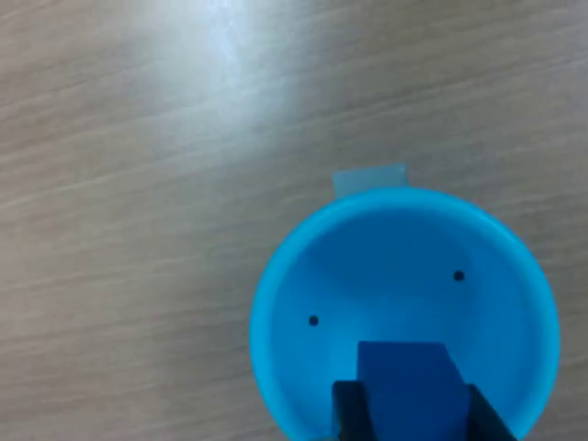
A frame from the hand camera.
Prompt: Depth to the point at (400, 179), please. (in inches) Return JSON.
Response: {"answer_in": 10.0}

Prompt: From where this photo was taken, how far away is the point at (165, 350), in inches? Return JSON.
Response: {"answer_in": 10.6}

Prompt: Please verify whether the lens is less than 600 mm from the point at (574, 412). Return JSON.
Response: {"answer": true}

